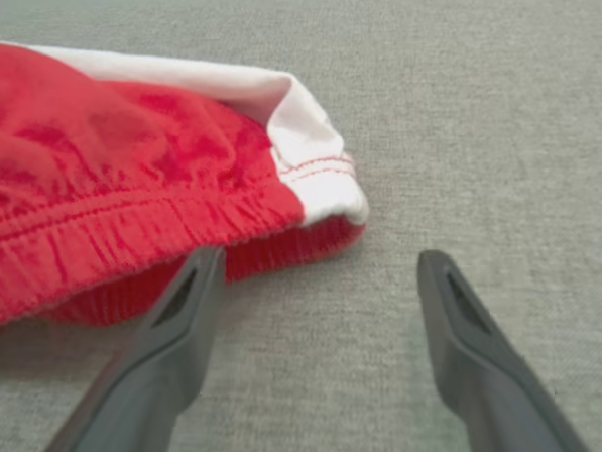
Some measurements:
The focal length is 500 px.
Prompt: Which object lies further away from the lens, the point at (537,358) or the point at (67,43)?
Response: The point at (67,43) is more distant.

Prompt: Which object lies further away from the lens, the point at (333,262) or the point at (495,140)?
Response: The point at (495,140) is more distant.

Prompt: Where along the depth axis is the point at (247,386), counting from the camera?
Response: It's about 11.2 cm away.

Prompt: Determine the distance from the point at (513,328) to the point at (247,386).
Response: About 6.3 cm.

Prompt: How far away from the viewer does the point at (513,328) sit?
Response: Around 11.4 cm.

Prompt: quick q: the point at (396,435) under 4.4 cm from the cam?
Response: no

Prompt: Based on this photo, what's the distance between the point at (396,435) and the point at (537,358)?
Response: 3.7 cm

